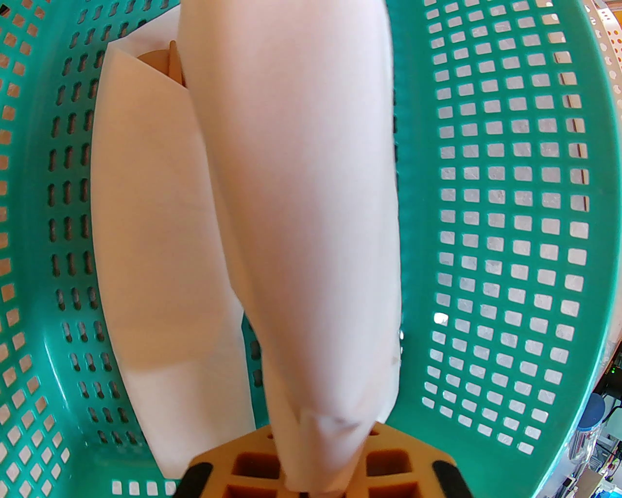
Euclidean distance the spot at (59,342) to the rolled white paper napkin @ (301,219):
14 centimetres
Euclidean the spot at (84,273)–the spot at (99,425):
8 centimetres
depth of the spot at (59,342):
11 centimetres
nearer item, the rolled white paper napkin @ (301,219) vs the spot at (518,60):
the rolled white paper napkin @ (301,219)
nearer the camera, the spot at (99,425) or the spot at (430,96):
the spot at (99,425)
